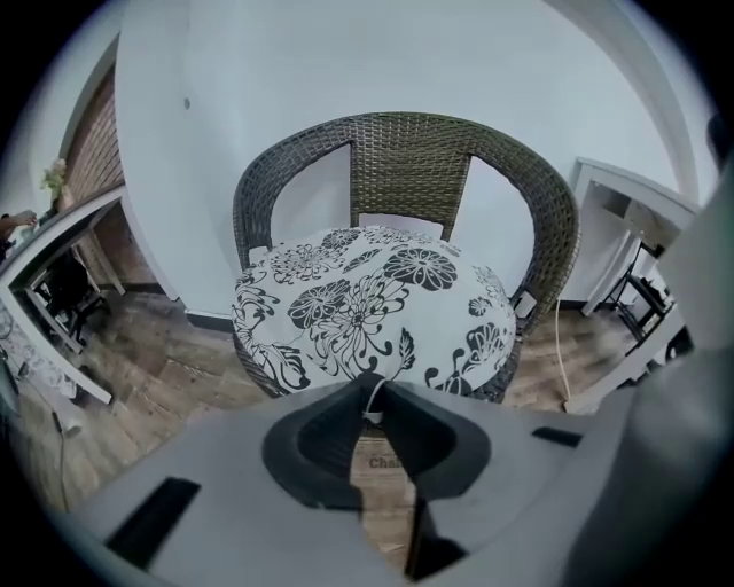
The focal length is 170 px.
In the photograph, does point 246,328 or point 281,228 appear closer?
point 246,328

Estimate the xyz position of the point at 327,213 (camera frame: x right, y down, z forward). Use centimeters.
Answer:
(-11.3, -21.9, 44.3)

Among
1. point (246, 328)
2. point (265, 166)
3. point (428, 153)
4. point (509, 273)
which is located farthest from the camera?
point (509, 273)

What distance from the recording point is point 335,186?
40.2 cm

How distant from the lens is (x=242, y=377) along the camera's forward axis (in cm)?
46.7

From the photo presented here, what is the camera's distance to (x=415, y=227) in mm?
400

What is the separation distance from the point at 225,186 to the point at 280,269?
37.7 centimetres

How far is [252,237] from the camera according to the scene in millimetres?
252

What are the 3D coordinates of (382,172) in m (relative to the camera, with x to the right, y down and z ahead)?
(0.033, -0.282, 0.355)

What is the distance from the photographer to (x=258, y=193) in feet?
0.842

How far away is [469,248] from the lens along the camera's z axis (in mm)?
556

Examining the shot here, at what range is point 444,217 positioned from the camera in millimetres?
362

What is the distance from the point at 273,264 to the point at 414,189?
13.36 inches

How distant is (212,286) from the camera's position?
46.0 centimetres

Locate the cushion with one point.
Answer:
(368, 304)

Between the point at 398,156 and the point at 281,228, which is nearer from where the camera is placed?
the point at 398,156

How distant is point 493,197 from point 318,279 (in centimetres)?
57.8

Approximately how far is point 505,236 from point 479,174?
0.821 feet
